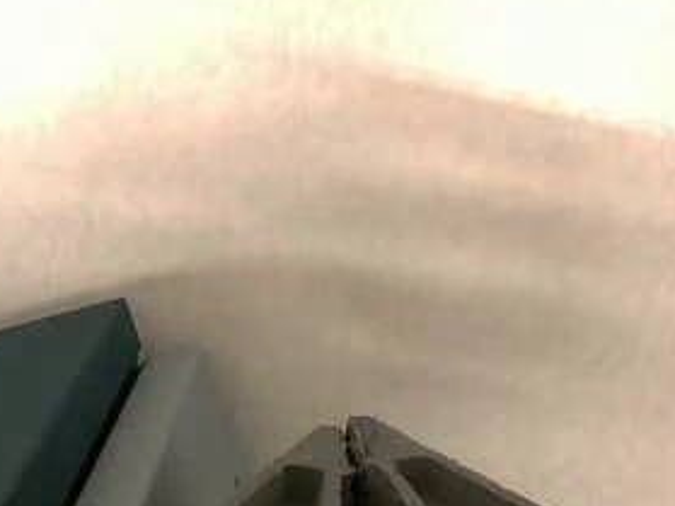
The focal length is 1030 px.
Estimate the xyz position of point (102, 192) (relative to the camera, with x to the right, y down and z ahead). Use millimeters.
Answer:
(-43, -11, 188)

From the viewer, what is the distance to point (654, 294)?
19.4cm

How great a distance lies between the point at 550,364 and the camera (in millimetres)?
197

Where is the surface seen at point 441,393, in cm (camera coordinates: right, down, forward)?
(2.0, 2.7, 19.8)

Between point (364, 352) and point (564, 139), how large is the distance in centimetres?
5.4

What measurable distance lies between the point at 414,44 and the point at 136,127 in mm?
52

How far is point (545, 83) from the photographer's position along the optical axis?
18.4 cm

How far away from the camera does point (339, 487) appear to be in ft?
0.360

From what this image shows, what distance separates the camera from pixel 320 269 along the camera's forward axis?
19.2 cm

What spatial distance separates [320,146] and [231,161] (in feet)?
0.054

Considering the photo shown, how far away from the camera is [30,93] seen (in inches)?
7.24

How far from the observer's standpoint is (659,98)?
185 millimetres

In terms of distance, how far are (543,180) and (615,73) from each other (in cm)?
2.2

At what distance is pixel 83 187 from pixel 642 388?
4.41 inches

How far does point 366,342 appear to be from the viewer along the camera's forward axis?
0.642 ft

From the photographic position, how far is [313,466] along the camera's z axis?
11.4 cm

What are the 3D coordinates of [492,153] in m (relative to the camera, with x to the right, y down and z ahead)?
(0.028, -0.018, 0.187)
